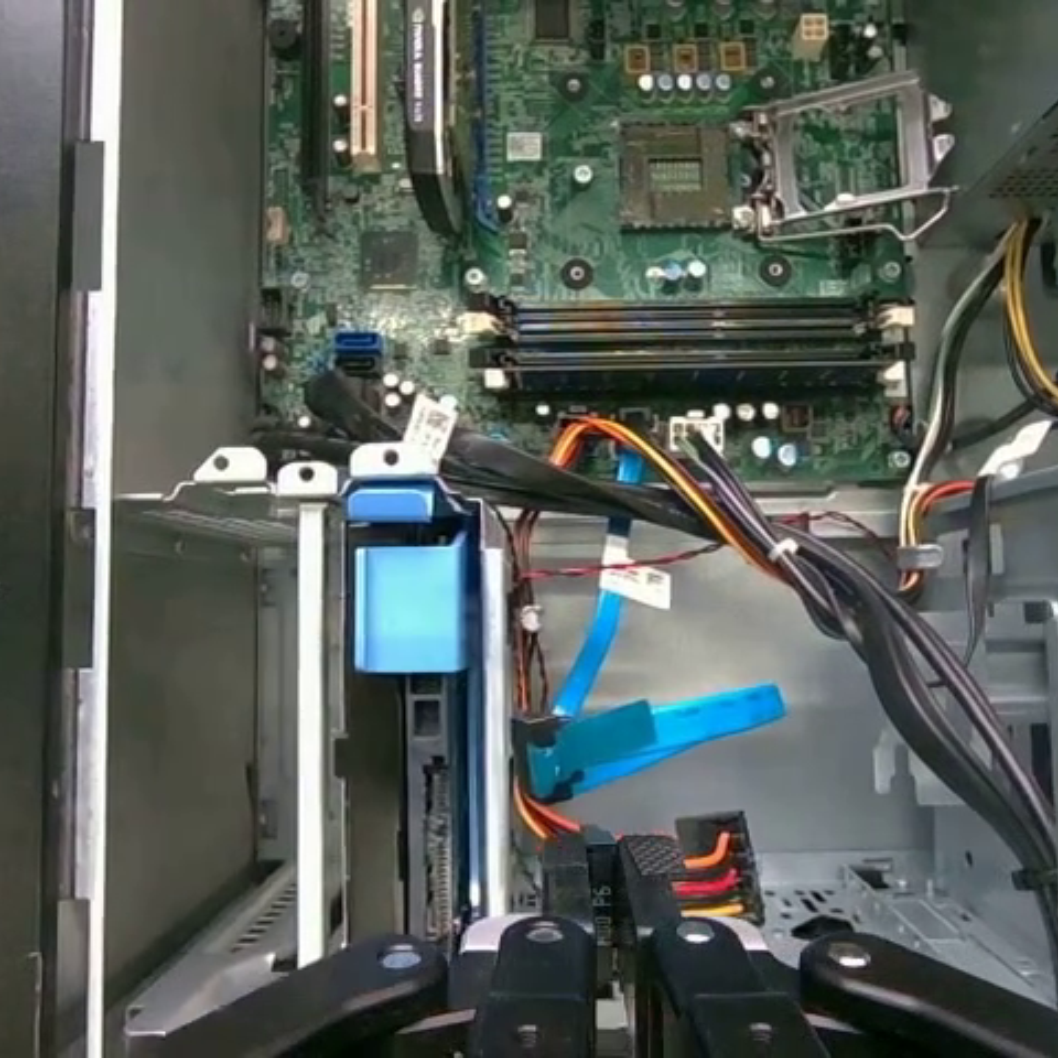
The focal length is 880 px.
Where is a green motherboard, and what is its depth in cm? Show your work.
Pixel: (594, 109)
Endpoints: (265, 244), (898, 244)
Apparent size = 898 − 265 = 633 px
Physical size ≈ 24.0 cm
Depth = focal length × physical size / apparent size = 880 × 24.0 / 633 = 33.4 cm
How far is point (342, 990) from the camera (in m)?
0.10
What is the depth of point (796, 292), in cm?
32.9
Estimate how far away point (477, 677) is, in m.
0.19
